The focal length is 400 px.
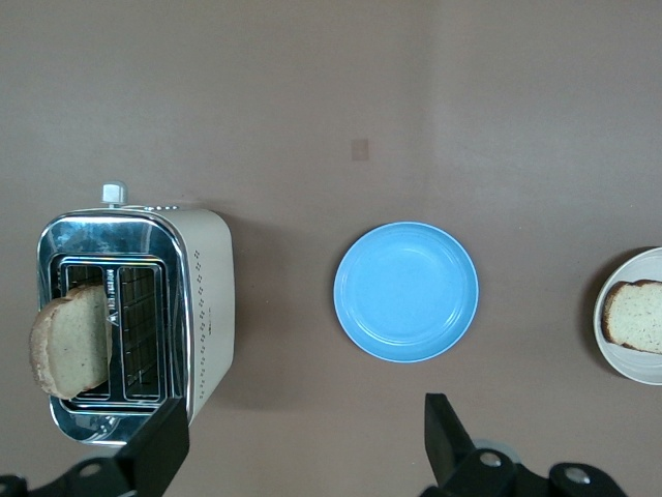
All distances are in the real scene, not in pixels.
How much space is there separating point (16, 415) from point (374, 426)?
550 mm

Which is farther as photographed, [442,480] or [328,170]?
[328,170]

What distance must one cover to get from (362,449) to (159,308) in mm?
388

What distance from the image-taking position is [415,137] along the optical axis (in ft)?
1.79

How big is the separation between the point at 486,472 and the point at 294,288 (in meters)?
0.49

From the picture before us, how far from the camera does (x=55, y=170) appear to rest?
0.56 m

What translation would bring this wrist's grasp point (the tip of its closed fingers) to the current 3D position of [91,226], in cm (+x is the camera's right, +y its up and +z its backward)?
(-22.5, 8.8, -22.0)

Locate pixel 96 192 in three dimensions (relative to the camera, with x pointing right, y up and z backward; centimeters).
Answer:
(-33.7, 8.6, -56.4)

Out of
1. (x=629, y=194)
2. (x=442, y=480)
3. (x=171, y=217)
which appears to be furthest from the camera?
(x=629, y=194)

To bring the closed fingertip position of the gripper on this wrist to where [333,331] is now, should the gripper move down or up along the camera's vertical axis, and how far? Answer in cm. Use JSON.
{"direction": "down", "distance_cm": 5.2}

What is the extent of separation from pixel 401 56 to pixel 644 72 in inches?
12.67

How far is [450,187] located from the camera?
1.812 ft

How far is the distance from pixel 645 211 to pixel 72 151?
2.634 feet

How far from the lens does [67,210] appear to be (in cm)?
56.8

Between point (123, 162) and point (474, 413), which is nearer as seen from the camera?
point (123, 162)

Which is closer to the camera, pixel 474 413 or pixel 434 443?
pixel 434 443

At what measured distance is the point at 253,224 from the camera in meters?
0.56

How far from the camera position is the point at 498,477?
0.10 meters

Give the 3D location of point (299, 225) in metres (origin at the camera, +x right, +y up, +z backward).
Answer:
(-0.049, 0.039, -0.564)

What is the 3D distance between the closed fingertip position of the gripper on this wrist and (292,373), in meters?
0.45

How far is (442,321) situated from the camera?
22.28 inches

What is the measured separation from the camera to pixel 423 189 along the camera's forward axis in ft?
1.82

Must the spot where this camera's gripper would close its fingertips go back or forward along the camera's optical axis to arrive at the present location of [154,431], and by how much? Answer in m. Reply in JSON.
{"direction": "back", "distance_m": 0.041}

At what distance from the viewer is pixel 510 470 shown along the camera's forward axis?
0.329 ft

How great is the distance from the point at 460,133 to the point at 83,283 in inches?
19.26

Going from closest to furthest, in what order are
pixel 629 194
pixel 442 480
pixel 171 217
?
pixel 442 480 < pixel 171 217 < pixel 629 194

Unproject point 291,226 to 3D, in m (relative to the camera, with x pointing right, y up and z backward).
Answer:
(-0.061, 0.037, -0.564)
